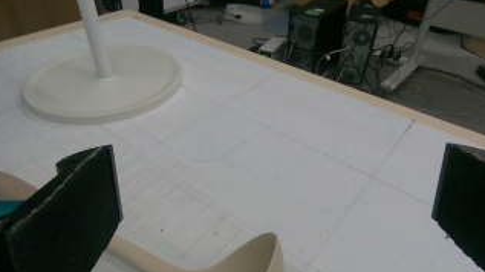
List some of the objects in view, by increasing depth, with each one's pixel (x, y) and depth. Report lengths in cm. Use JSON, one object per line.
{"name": "white round stand", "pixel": [68, 90], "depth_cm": 42.9}
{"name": "black computer tower", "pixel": [363, 22], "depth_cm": 160.7}

